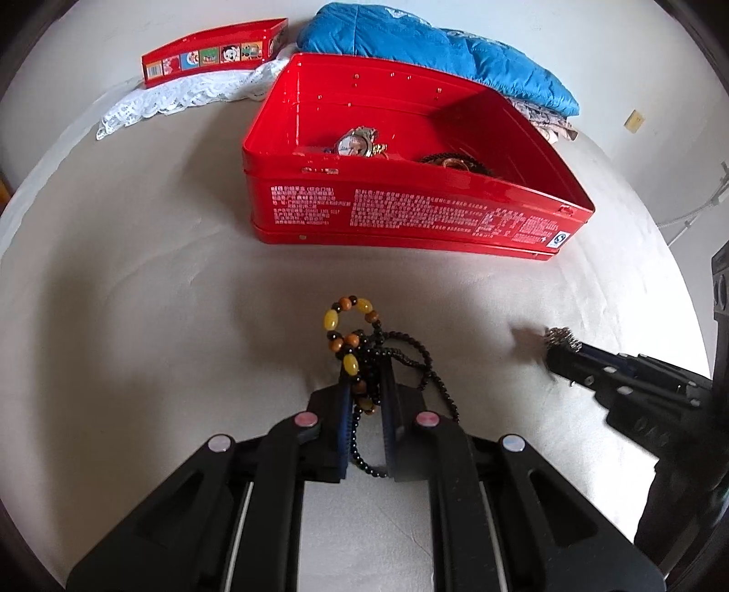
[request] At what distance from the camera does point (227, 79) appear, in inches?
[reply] 10.0 in.
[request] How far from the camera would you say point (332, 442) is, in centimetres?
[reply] 7.0 cm.
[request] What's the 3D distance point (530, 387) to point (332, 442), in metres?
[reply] 0.142 m.
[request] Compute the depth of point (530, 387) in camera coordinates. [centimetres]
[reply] 15.1 cm.
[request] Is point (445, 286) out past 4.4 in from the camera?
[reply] Yes.
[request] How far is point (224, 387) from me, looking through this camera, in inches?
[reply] 4.9 in.
